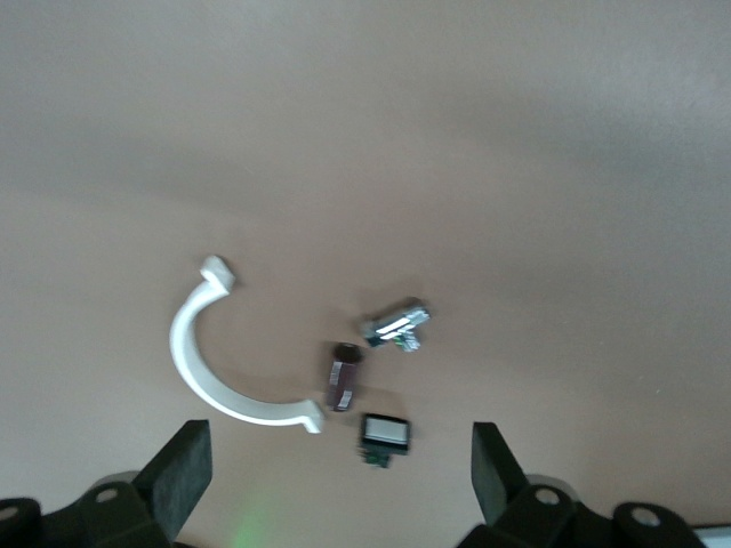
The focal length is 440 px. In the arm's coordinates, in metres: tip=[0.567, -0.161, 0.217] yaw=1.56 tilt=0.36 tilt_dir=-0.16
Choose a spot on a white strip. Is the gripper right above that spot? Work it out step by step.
White strip: at (214, 393)
Spot straight below the gripper: (371, 237)
Error right in the image: about -0.157 m
Error up in the image: about -0.160 m
Image right, in the arm's axes = (cos(yaw), sin(yaw)) = (cos(1.56), sin(1.56)) = (0.011, 1.000)
Image up, in the arm's axes = (-sin(yaw), cos(yaw)) = (-1.000, 0.011)
Move = error right * image right + error up * image up = -0.157 * (0.011, 1.000) + (-0.160) * (-1.000, 0.011) = (0.158, -0.159) m
Goal = tip + move = (0.567, -0.161) + (0.158, -0.159) = (0.725, -0.320) m
Length of the move = sqrt(0.158^2 + (-0.159)^2) = 0.224 m
Lined up (within 0.02 m)? 0.224 >= 0.02, so no
